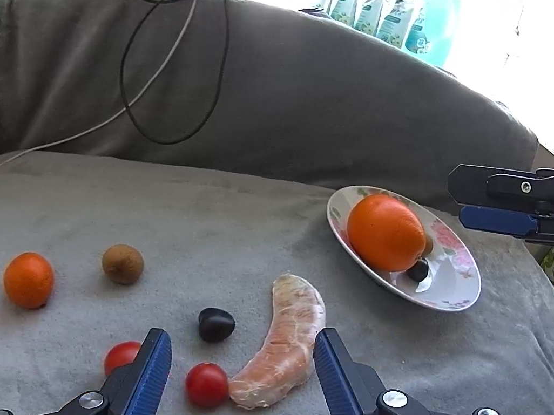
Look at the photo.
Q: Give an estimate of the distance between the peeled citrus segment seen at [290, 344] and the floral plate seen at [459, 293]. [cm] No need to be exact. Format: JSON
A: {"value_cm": 19}
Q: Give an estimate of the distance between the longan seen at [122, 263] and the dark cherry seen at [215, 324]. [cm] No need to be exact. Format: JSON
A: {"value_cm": 7}
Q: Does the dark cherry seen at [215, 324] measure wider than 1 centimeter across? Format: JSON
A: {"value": true}
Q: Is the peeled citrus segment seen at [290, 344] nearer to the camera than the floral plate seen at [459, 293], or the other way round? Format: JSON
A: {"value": "peeled citrus segment"}
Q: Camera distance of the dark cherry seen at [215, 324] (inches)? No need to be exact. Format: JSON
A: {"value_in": 8}
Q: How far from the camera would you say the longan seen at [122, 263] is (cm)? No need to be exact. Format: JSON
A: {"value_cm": 21}
